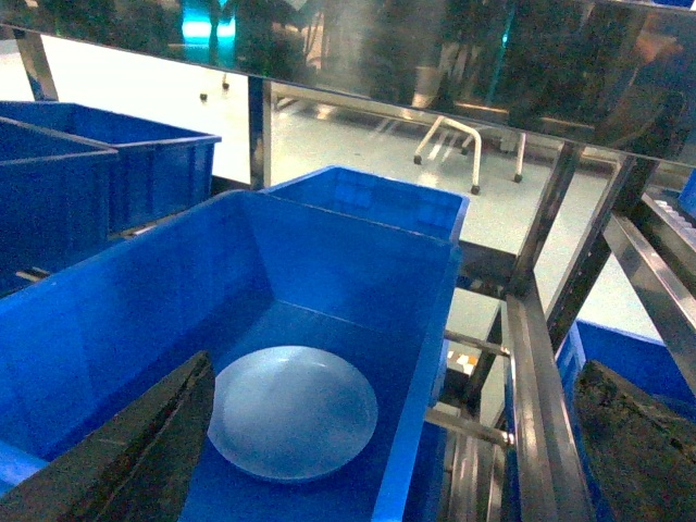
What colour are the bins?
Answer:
The bins are blue.
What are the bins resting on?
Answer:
They appear to sit on a metal frame or rack.
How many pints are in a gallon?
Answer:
Eight pints
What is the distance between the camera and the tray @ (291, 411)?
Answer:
Around 49.3 centimeters
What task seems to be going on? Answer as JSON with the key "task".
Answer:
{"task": "picking up or placing a round, shallow item in a bin"}
